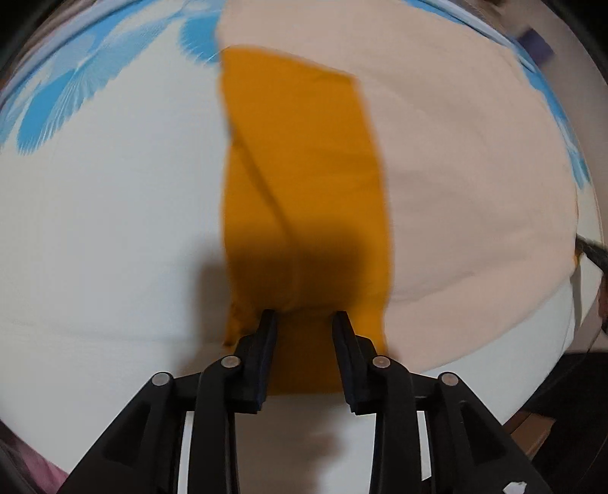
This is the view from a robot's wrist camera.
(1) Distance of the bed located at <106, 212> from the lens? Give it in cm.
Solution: approximately 13.0 centimeters
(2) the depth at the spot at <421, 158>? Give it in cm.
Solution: approximately 14.1 centimeters
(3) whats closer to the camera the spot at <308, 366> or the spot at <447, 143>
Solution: the spot at <308, 366>
